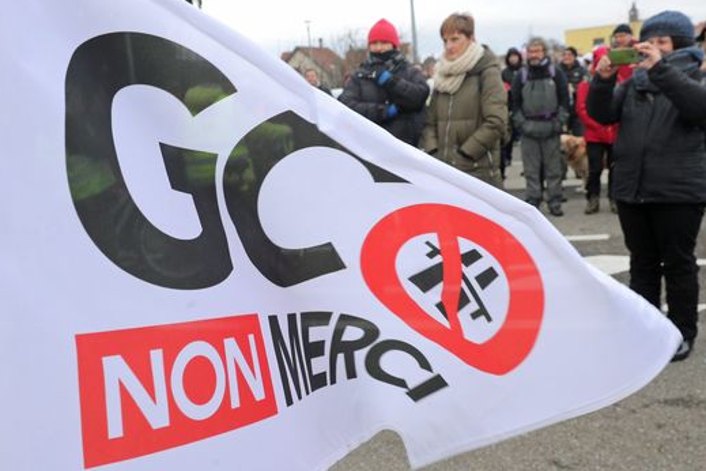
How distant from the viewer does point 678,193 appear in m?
3.89

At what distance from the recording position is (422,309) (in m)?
1.99

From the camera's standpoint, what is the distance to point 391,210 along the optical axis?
198cm

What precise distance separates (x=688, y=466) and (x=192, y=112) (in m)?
2.43

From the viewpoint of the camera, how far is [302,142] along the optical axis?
1.89m

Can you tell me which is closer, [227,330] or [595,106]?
[227,330]

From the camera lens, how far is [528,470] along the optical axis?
10.2 feet

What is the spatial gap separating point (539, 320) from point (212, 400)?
34.3 inches

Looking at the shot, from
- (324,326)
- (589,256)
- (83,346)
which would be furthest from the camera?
(589,256)

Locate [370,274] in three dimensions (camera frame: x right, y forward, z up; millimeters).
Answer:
(44, 1960, -97)

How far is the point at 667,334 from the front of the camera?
2166mm

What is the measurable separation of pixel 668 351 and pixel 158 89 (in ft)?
4.91

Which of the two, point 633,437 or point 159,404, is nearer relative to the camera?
point 159,404

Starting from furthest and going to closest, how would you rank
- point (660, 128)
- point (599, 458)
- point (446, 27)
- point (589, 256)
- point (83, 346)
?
1. point (589, 256)
2. point (446, 27)
3. point (660, 128)
4. point (599, 458)
5. point (83, 346)

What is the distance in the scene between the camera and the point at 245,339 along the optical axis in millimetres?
1805

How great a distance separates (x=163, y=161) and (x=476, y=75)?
382cm

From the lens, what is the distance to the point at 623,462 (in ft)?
10.3

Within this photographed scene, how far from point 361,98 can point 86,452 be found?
177 inches

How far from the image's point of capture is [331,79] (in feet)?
158

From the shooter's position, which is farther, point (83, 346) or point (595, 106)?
point (595, 106)

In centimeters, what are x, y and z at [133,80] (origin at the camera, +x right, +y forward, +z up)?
(-48, 169, 34)

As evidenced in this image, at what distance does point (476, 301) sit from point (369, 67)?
13.0 feet

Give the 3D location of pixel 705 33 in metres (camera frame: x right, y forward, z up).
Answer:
(3.75, 8.43, 2.15)
